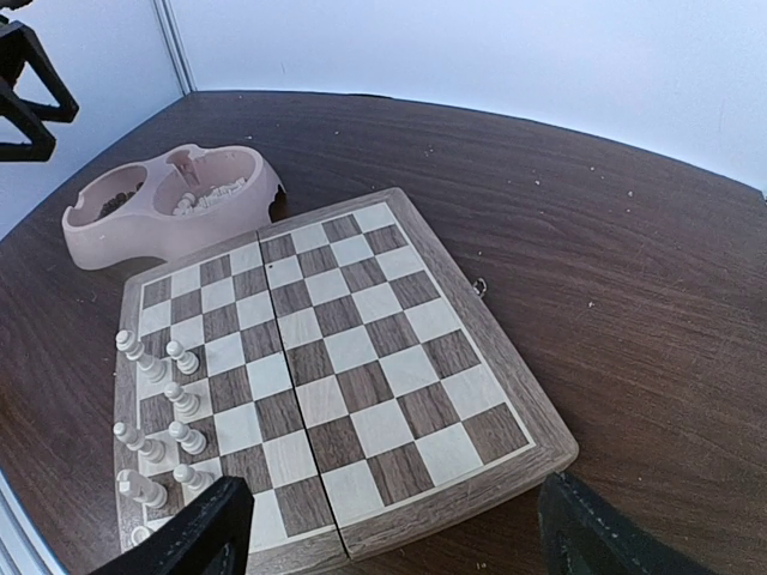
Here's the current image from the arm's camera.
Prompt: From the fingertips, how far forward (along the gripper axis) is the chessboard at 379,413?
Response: It's 123 mm.

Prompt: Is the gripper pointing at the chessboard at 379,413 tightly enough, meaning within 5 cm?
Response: No

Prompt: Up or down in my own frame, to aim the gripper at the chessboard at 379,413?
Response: It's down in the gripper's frame.

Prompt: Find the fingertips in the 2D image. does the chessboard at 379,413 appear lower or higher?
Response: In the 2D image, the chessboard at 379,413 appears higher than the fingertips.

